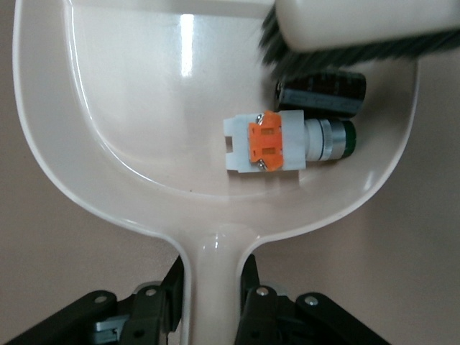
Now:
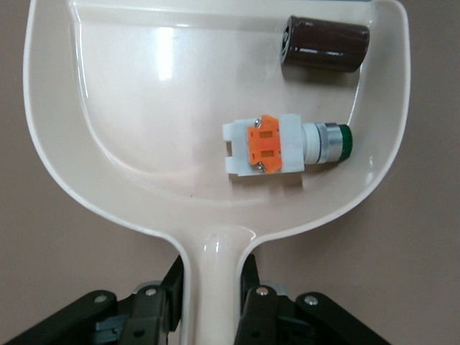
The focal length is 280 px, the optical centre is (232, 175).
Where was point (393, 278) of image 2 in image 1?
[348, 245]
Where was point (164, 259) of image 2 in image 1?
[83, 224]
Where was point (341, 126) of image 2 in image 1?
moved
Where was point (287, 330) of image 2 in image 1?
on the gripper
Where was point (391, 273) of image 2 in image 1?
[347, 240]
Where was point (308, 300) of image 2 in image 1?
on the gripper
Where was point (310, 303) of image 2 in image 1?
on the gripper
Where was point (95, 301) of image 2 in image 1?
on the gripper
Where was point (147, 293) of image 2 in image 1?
on the gripper
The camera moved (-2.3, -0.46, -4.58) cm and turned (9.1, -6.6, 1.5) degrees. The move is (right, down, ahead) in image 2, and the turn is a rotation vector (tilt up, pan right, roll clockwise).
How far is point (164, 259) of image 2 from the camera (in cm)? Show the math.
Same point in image 1: (83, 224)
Lens distortion: small
Without the rotation = (83, 224) rotated by (-9.1, 6.6, -1.5) degrees = (119, 271)
Disparity in x = 119 - 164 = -45 px
Pixels from centre = 119 - 232 = -113 px
Depth = (focal length * move right - pixels from centre * move ahead) / disparity = (280 * (-2.3) - (-113) * (-4.58)) / (-45) = (-644 - 517.54) / (-45) = -1161.54 / (-45) = 25.8 cm
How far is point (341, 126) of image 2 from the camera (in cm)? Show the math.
Same point in image 1: it moved, so can't triangulate
Depth by eye ~ 20.3 cm
